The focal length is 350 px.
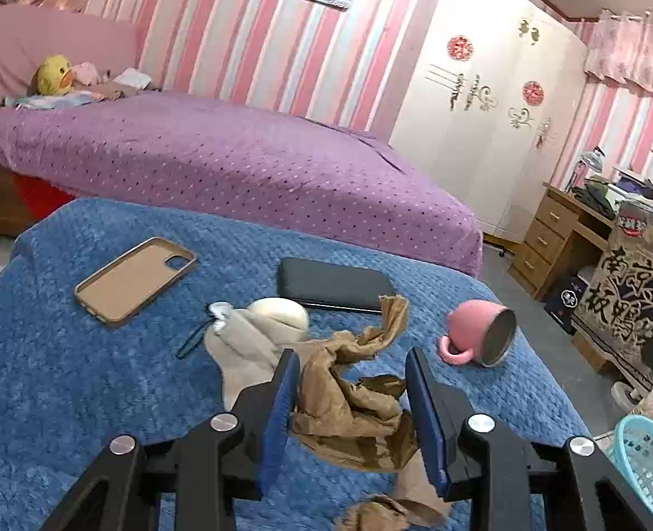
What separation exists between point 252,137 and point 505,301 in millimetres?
1646

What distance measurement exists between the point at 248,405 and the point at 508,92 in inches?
113.27

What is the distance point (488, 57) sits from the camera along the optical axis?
2.033m

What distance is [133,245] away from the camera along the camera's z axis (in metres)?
0.379

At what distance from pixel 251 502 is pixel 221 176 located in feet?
2.995

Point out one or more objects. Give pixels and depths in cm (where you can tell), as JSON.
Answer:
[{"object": "crumpled brown paper", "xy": [351, 410], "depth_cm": 11.0}, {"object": "blue blanket", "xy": [43, 393]}]

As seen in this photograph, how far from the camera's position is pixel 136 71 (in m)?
2.157

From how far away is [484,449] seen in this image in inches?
2.46

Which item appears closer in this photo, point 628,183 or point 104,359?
point 104,359

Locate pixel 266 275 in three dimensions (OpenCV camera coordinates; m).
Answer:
(-0.075, 0.012, 0.424)

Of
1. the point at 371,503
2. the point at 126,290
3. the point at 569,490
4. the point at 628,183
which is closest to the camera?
the point at 569,490

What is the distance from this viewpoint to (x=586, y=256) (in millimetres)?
1829

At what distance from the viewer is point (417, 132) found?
90.17 inches

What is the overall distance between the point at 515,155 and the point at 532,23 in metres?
1.181

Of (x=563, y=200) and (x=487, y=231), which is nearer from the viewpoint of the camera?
(x=563, y=200)

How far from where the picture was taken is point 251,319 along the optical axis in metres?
0.288

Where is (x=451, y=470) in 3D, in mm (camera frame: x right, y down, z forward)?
(26, 44, 61)

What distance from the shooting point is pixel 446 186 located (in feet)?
8.254
